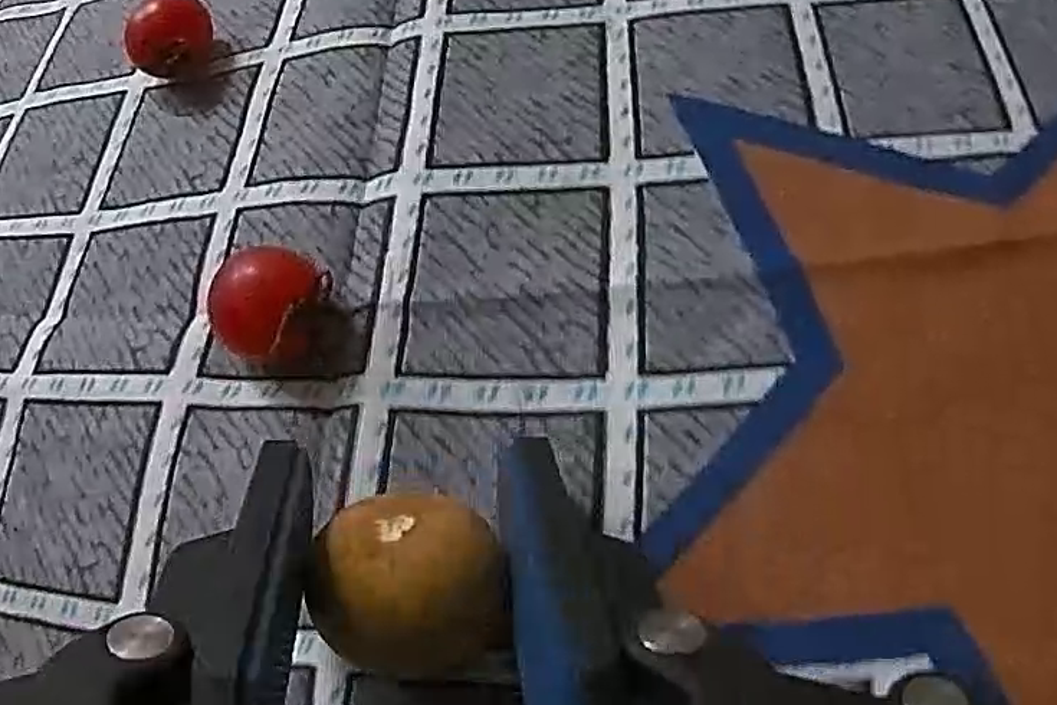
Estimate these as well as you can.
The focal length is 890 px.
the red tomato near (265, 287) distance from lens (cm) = 14.5
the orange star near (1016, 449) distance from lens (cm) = 10.6
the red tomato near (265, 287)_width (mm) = 17
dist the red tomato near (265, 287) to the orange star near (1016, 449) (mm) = 122
